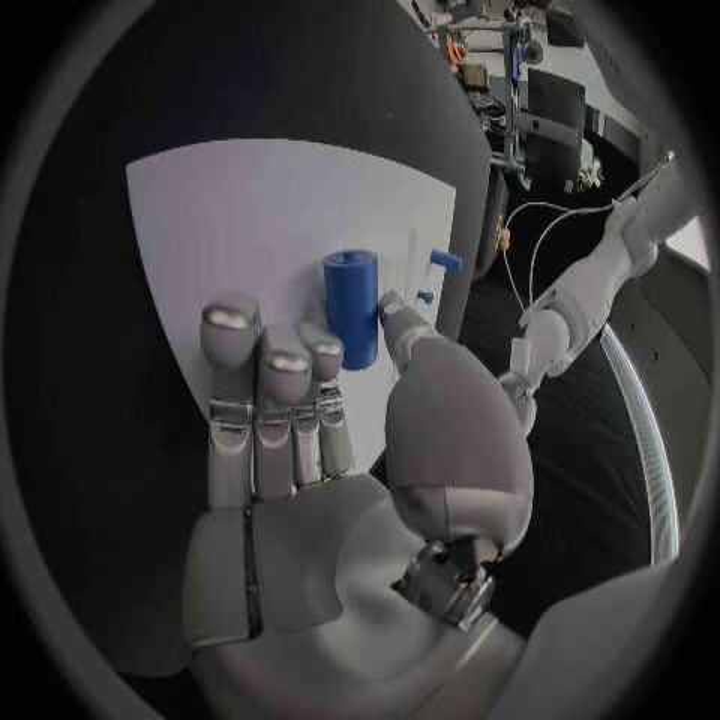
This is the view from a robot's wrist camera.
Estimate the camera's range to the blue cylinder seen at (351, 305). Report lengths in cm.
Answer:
It's about 13 cm away.
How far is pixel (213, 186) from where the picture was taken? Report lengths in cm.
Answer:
The camera is 7 cm from pixel (213, 186).
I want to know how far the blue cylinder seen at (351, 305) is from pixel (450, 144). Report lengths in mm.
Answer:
Best guess: 279 mm.
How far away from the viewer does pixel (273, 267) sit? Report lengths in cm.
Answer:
11 cm, roughly.
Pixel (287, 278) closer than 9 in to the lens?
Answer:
Yes.
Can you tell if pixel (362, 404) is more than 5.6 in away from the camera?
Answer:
Yes.
